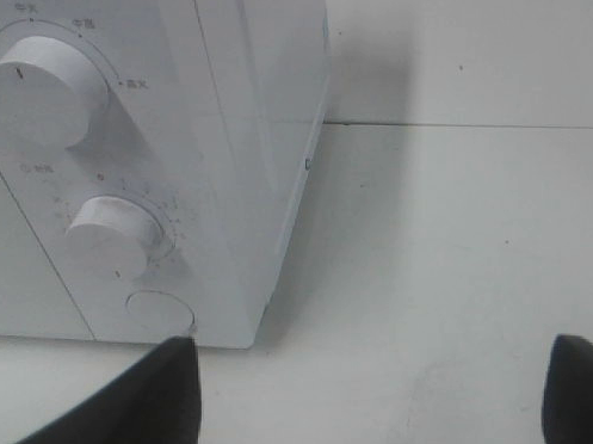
Q: Looking at the gripper, is the round button @ (159, 312) off to its left or its right?
A: left
Q: How far does the arm still need to advance before the fingertips are even with the round button @ (159, 312) (inches)?
A: approximately 7.2 inches
